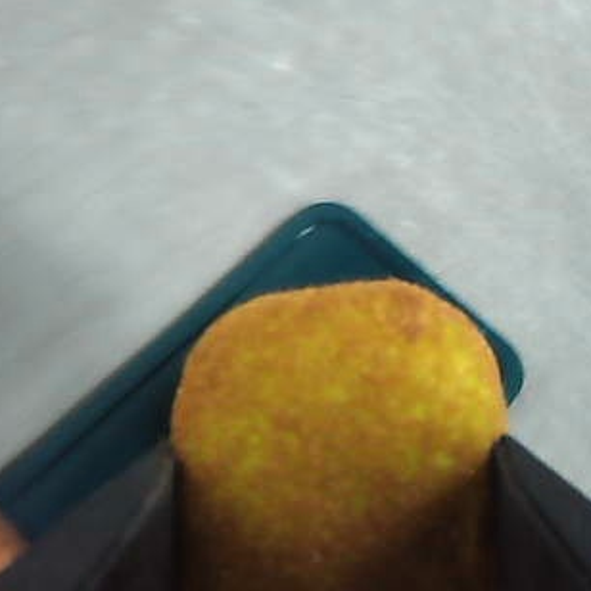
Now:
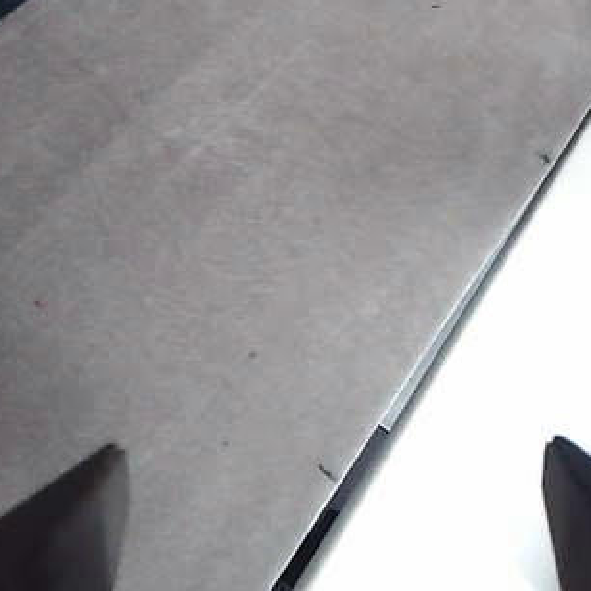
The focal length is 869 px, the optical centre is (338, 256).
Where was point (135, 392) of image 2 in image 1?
out of view
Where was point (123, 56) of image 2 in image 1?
out of view
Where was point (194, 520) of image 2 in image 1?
out of view
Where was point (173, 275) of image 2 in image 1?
out of view
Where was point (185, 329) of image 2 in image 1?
out of view
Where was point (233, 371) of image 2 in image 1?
out of view
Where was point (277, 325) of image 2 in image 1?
out of view
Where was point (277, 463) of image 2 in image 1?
out of view
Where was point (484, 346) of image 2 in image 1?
out of view
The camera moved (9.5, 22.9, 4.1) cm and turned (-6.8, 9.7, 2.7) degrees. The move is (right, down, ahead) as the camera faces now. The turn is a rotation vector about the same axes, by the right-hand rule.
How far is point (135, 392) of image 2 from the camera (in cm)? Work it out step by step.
Same point in image 1: out of view, so can't triangulate
Depth ≈ 36.0 cm
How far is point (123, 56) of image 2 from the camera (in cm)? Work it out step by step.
Same point in image 1: out of view, so can't triangulate
Depth ≈ 41.7 cm
